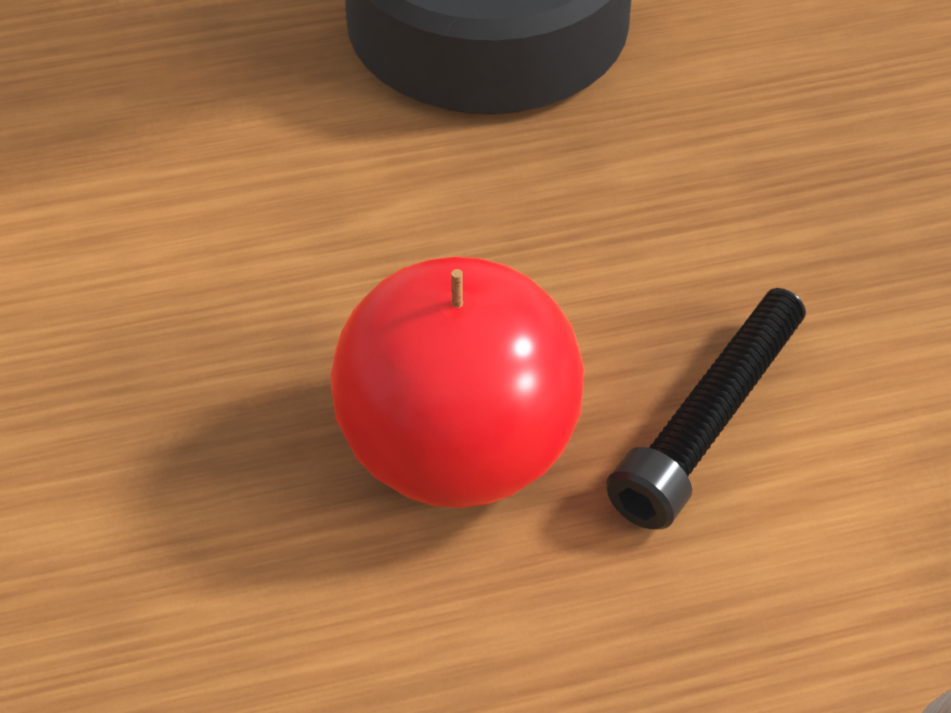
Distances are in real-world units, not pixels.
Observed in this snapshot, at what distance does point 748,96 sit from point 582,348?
10.9 cm

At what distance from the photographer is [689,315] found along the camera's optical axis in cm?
52.6

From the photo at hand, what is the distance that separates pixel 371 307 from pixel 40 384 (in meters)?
0.10

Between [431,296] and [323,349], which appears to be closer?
[431,296]

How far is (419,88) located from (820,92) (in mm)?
116

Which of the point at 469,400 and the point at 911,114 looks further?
the point at 911,114

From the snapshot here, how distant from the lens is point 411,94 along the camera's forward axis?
1.878ft

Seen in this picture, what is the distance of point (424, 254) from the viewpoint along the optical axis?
21.24 inches

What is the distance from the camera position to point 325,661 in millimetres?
457

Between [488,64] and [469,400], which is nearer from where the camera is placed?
[469,400]

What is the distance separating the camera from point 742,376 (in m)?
0.49

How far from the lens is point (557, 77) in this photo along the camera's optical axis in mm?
566

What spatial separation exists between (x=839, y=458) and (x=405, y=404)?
0.12m

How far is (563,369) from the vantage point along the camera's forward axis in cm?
45.9

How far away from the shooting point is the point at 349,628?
1.518ft

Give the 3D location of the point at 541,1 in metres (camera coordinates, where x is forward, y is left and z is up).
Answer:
(0.554, -0.018, 0.098)

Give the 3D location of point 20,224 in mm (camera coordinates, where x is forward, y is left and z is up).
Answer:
(546, 124, 36)
